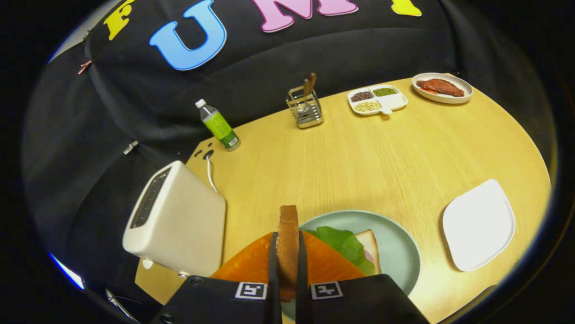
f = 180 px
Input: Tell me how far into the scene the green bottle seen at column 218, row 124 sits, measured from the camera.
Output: Relative to the camera, the green bottle seen at column 218, row 124 sits at a depth of 550 millimeters.
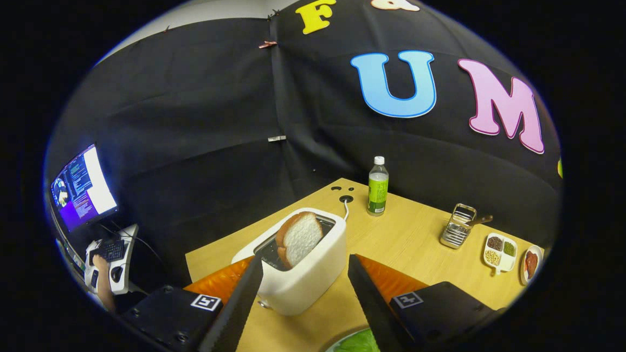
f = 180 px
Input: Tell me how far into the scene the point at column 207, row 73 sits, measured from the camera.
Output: Relative to the camera, the point at column 207, row 73 sits at a depth of 603 millimeters.
